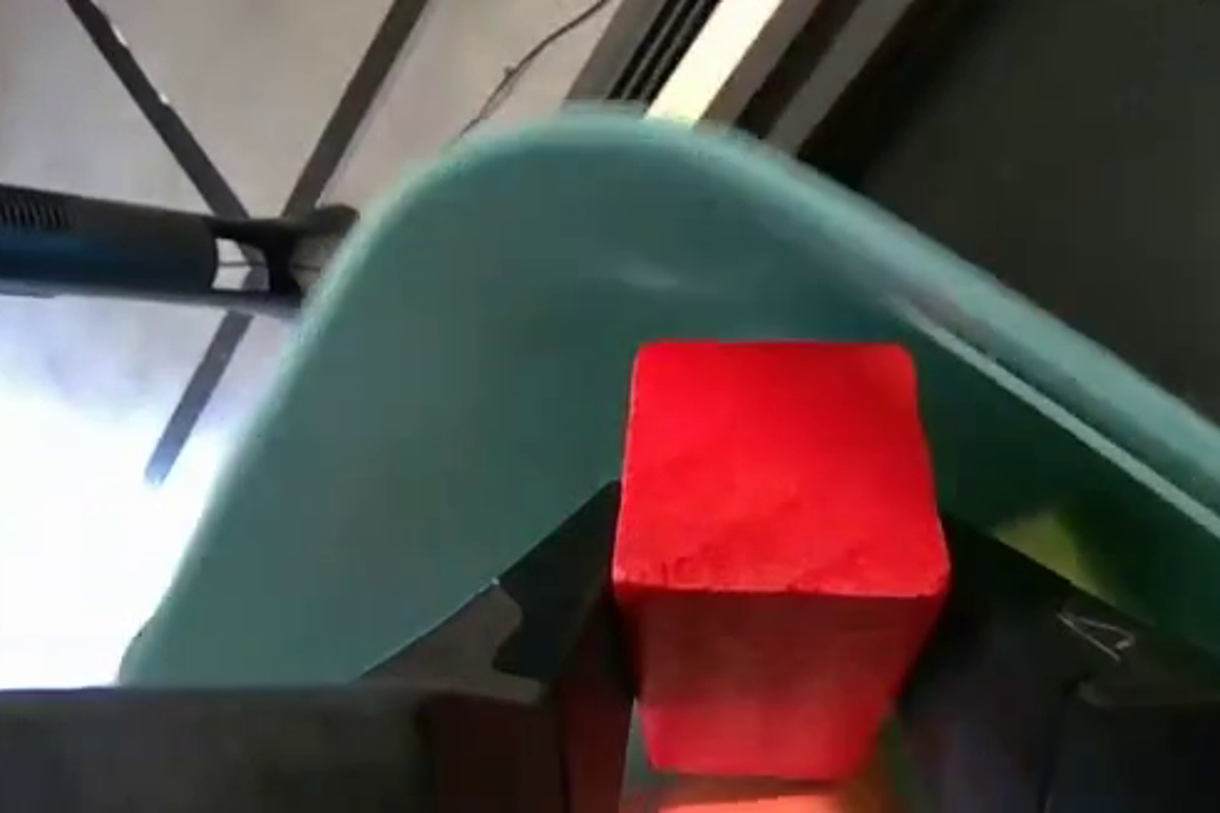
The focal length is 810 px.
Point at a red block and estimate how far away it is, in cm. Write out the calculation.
Location: (778, 505)
Opposite edges: (612, 563), (950, 563)
Size in the image = 950 - 612 = 338 px
True size ~ 3.0 cm
Depth = focal length * true size / size in the image = 810 * 3.0 / 338 = 7.2 cm
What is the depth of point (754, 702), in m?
0.090
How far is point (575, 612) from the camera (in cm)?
6.9
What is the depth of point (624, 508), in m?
0.076
